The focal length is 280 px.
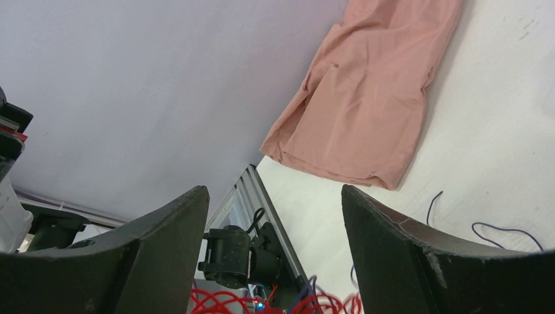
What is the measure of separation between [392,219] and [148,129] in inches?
25.31

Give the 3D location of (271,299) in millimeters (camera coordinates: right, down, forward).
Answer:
(-7, 246, 491)

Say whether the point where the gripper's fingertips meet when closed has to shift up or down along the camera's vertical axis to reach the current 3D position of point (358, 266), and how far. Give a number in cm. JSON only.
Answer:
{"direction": "down", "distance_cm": 2.9}

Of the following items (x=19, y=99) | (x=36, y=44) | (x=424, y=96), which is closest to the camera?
(x=424, y=96)

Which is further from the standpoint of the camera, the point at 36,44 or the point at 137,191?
the point at 137,191

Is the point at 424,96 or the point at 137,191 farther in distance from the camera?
the point at 137,191

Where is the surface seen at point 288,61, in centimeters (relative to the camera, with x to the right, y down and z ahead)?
(3.0, -22.6, 66.1)

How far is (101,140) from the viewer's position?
0.621 meters

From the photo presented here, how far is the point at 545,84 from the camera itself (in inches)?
12.06

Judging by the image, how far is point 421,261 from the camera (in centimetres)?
6.7

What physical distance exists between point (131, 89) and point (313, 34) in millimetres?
416

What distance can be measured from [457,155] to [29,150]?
781 mm

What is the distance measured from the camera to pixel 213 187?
77.4cm

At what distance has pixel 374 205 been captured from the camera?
110 millimetres

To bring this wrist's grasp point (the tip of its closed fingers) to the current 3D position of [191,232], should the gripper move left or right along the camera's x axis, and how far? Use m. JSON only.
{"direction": "left", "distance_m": 0.034}

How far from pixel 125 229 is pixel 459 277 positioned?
90 mm

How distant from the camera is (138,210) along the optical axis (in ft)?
2.421

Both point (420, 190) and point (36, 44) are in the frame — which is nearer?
point (420, 190)

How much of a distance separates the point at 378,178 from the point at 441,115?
0.398ft

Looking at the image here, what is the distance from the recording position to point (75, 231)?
0.421 m

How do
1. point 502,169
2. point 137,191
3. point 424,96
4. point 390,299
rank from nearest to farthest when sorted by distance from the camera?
point 390,299 → point 502,169 → point 424,96 → point 137,191

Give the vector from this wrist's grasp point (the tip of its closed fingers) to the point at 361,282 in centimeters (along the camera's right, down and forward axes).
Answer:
(3.7, 3.5, -3.4)

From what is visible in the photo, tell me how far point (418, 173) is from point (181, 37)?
0.503m

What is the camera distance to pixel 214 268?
0.415 meters

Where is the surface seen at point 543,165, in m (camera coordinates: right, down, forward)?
(0.267, 0.008, 0.280)

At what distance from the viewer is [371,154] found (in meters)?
0.445

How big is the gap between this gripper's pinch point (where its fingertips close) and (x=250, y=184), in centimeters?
57.5
